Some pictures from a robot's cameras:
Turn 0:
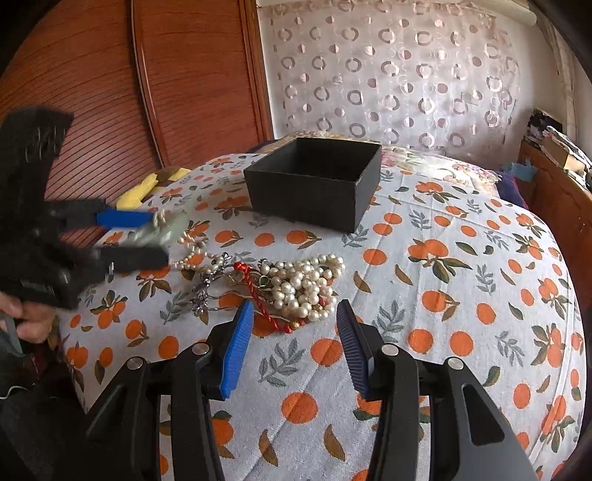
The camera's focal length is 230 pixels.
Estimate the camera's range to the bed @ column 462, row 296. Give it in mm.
148
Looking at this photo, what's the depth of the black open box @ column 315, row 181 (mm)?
202
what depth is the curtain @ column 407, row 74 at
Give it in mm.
1354
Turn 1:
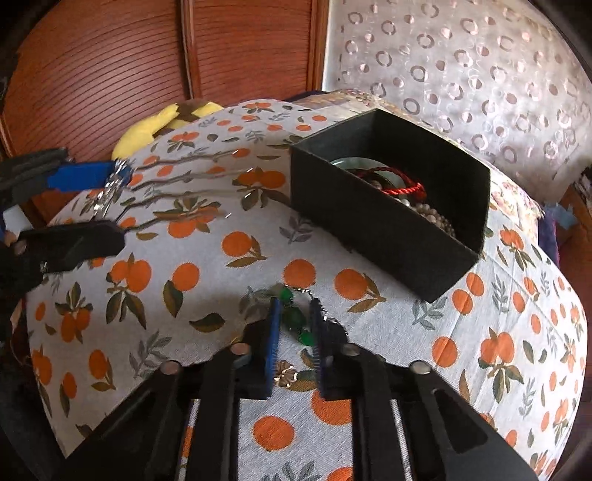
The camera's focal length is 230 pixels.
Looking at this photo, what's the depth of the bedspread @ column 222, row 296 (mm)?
132
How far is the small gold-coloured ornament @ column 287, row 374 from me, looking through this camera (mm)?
105
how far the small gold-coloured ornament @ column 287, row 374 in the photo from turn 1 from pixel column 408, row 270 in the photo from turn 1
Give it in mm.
92
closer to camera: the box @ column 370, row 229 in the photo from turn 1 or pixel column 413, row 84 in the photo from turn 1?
box @ column 370, row 229 in the photo from turn 1
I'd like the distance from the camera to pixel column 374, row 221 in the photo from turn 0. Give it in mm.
234
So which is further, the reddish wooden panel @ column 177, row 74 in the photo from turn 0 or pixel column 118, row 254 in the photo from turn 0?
reddish wooden panel @ column 177, row 74 in the photo from turn 0
